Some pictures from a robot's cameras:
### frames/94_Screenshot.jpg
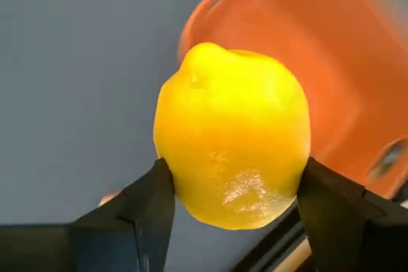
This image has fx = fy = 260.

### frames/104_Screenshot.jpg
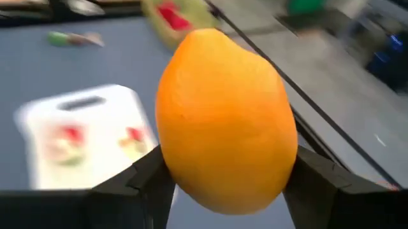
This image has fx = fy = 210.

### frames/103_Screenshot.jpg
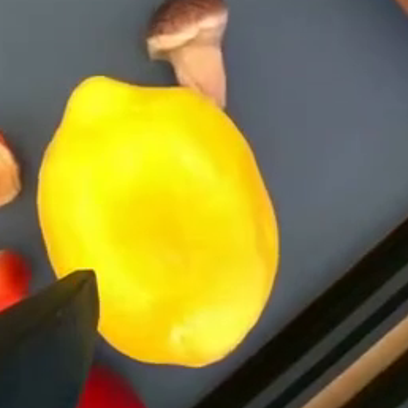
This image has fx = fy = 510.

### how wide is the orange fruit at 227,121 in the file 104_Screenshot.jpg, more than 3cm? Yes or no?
yes

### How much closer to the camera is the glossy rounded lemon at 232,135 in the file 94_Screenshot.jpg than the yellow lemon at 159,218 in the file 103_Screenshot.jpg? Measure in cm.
4.7cm

